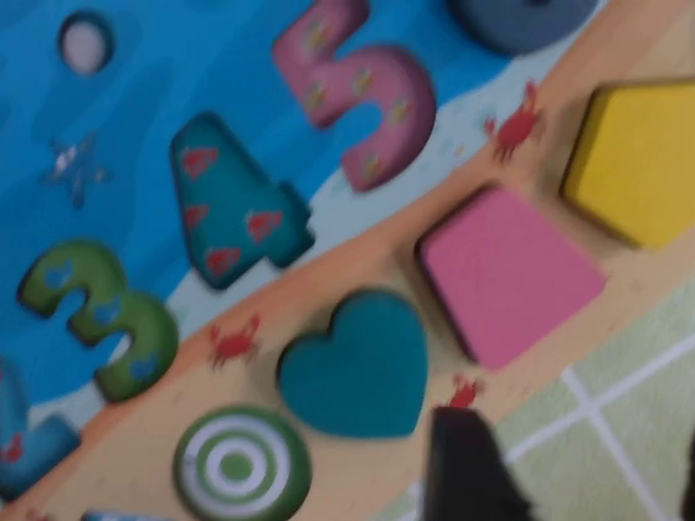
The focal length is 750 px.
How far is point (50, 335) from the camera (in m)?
0.188
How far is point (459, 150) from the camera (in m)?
0.172
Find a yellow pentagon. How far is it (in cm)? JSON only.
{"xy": [642, 156], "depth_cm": 16.4}
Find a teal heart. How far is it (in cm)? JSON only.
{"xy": [358, 365], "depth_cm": 18.0}
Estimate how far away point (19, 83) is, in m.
0.175
